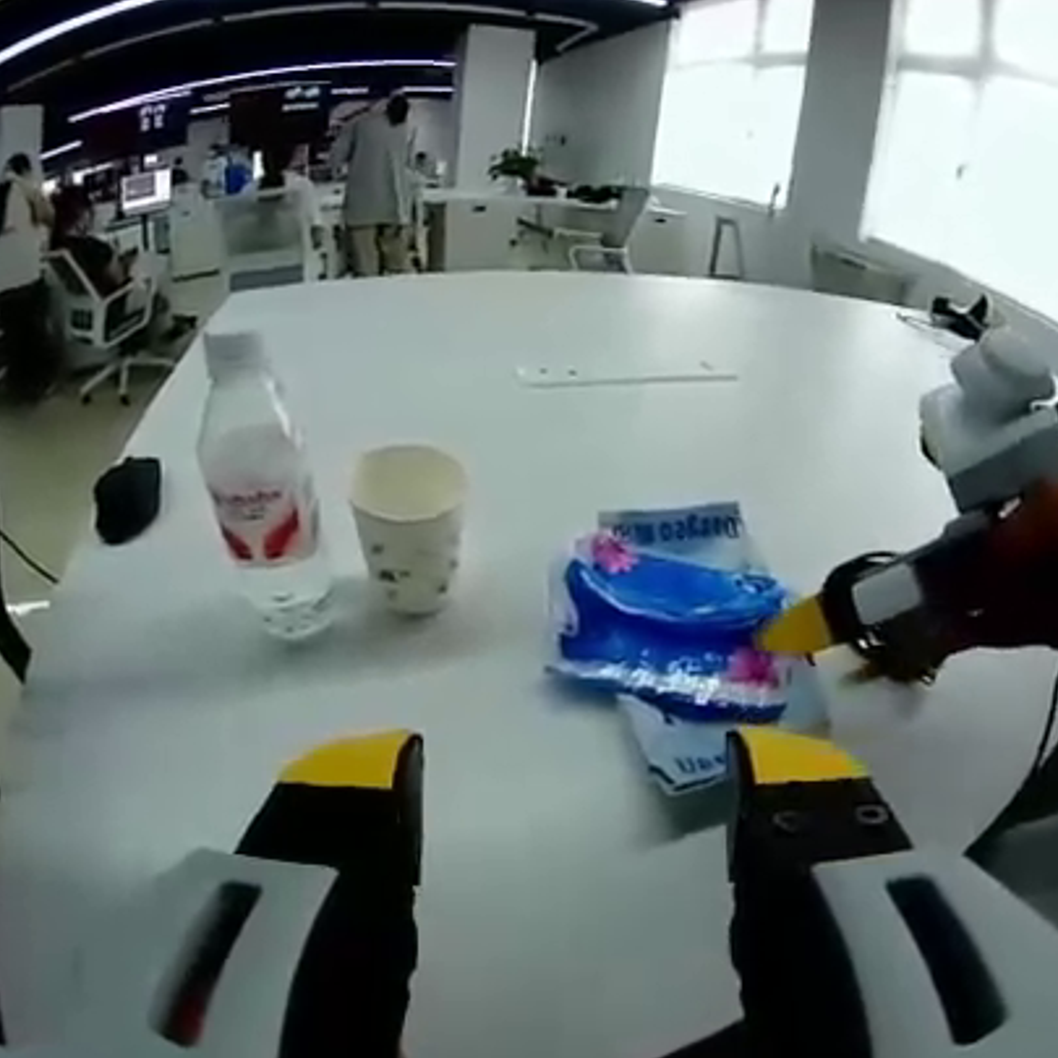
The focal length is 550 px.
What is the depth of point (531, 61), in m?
4.79
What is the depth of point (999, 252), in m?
1.88
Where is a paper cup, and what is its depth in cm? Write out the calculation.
Location: (406, 487)
Edges: (407, 445), (407, 612)
Size in pixels = 612 - 445 = 167 px
Real size ≈ 9.6 cm
Distance from the camera = focal length · real size / size in pixels = 550 · 9.6 / 167 = 31.6 cm
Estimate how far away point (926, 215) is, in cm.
221.4
